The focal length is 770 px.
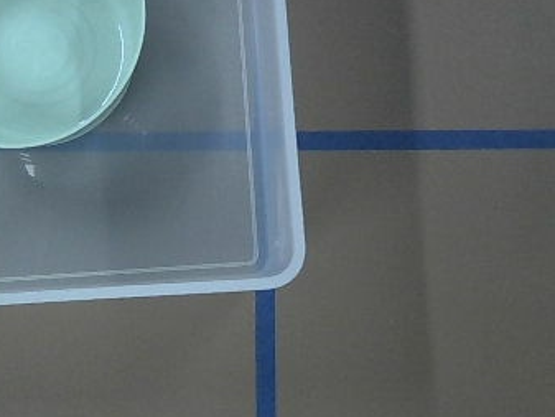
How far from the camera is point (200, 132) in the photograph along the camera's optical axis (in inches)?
15.67

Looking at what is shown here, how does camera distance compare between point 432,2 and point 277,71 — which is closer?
point 277,71

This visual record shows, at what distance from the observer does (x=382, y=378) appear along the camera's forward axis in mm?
384

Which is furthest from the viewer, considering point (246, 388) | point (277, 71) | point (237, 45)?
point (237, 45)

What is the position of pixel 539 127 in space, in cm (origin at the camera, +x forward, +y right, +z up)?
(40.7, 13.4, 4.1)

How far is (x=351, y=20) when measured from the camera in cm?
41.0

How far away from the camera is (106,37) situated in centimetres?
40.2

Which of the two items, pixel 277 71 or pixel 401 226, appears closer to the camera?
pixel 277 71

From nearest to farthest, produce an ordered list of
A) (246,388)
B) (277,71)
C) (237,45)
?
(277,71)
(246,388)
(237,45)

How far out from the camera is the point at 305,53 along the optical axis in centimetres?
40.7

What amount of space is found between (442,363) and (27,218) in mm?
223

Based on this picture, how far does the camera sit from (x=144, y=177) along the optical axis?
1.289 ft

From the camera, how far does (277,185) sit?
335mm

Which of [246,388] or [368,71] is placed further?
[368,71]

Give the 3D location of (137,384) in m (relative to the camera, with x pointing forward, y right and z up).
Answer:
(0.377, -0.070, -0.089)

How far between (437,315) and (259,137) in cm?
12.8

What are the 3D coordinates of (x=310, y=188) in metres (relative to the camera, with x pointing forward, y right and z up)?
(0.397, 0.017, 0.010)

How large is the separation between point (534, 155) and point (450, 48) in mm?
70

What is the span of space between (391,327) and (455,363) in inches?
1.46

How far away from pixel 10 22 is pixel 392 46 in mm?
198

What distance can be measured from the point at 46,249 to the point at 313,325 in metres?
0.141

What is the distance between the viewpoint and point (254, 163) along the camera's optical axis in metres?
0.394

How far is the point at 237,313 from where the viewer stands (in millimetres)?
385
